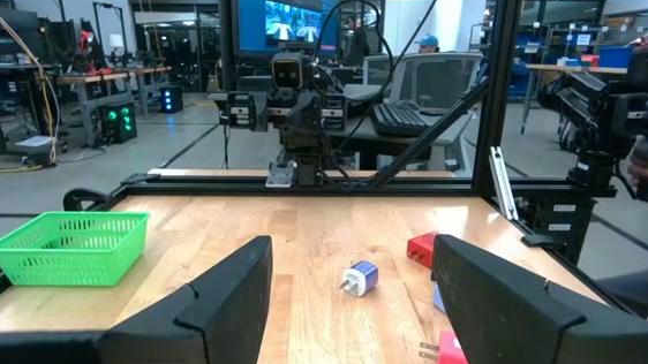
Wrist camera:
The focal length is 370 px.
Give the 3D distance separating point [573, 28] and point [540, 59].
1.5 feet

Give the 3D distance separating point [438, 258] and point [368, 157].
3.3 feet

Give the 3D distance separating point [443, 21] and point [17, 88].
14.7 feet

